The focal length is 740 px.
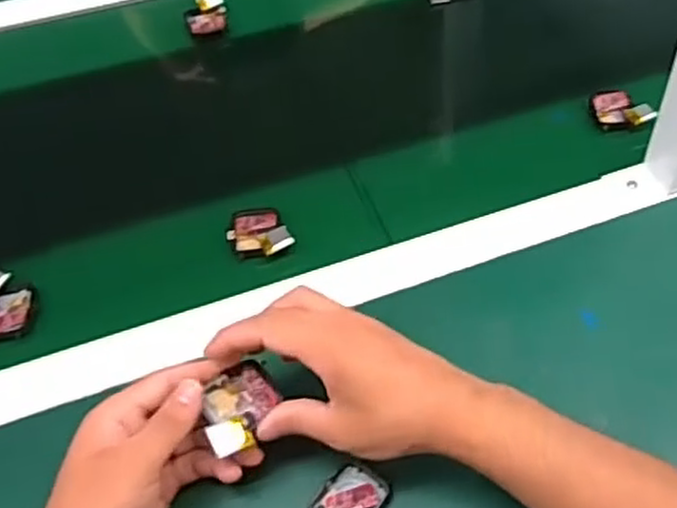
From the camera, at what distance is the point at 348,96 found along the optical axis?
4.121 feet

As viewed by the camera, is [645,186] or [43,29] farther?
[43,29]

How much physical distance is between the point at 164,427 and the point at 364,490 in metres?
0.12

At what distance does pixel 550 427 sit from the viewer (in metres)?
0.39

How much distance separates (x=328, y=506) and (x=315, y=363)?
96mm

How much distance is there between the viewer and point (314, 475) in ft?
1.51

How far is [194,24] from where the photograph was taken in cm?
73.2

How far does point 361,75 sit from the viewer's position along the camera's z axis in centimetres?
123.5

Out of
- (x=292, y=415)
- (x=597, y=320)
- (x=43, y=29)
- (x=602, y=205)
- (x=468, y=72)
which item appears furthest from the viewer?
(x=43, y=29)

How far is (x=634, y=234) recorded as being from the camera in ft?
1.75

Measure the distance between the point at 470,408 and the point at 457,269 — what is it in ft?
0.52

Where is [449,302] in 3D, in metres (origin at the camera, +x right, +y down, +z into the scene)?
(0.079, 0.034, 0.516)

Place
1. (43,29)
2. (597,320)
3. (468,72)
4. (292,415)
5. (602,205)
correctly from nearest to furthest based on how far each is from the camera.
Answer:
(292,415) → (597,320) → (602,205) → (468,72) → (43,29)

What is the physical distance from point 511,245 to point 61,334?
0.33 metres

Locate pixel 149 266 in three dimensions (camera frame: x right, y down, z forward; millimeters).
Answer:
(-137, 10, 575)

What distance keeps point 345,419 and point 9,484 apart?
0.24m

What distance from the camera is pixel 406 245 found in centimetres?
55.4

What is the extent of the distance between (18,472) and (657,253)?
1.502 feet

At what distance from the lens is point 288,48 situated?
3.963ft

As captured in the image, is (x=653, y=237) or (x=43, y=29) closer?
(x=653, y=237)

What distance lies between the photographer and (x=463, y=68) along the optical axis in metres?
0.98

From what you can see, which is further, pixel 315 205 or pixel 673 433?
pixel 315 205

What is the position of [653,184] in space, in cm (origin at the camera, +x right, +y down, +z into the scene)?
(25.1, -5.6, 55.9)
